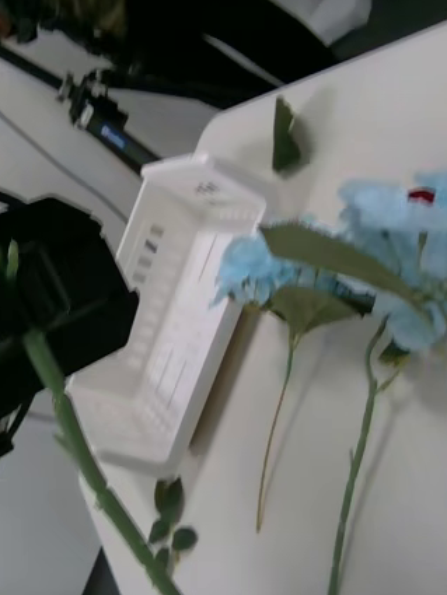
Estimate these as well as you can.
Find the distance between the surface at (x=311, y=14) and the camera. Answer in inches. roughly 99.0 inches
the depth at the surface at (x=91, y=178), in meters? roughly 2.241 meters
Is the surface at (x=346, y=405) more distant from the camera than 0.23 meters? yes
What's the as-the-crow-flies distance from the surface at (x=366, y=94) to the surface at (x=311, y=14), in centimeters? roughly 218.9 centimeters
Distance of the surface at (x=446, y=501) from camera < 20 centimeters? no
